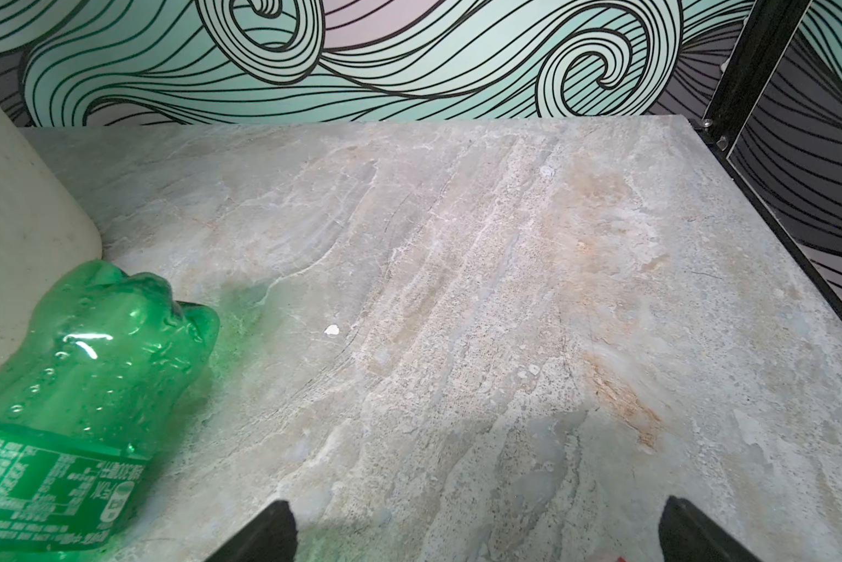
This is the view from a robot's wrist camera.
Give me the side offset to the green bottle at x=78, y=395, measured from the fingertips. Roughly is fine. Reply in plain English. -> In the left-right direction, the green bottle at x=78, y=395 is displaced from the claw by 0.15 meters left.
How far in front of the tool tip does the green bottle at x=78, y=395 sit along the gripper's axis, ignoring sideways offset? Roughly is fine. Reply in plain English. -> For the fingertips to be even with the green bottle at x=78, y=395, the arm must advance 0.05 meters.
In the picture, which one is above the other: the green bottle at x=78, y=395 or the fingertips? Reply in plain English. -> In the picture, the green bottle at x=78, y=395 is above the fingertips.
